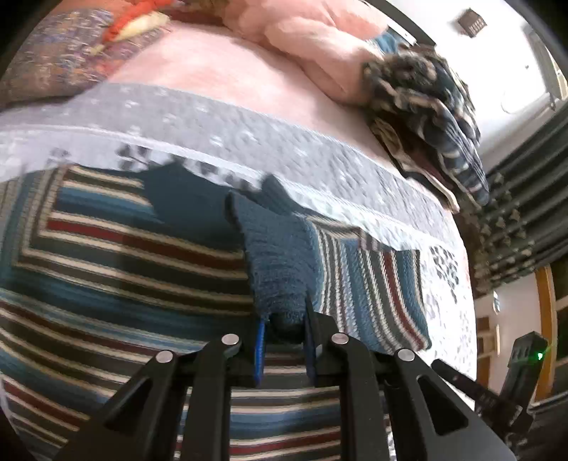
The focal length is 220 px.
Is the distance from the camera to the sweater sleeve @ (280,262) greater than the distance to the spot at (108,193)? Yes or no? No
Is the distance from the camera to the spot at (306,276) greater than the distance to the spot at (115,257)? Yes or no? No
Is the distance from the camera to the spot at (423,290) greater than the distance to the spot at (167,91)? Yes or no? Yes
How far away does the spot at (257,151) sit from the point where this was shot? 31.2cm
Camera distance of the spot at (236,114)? 32.8cm
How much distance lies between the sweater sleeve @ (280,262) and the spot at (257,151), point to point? 23.9cm
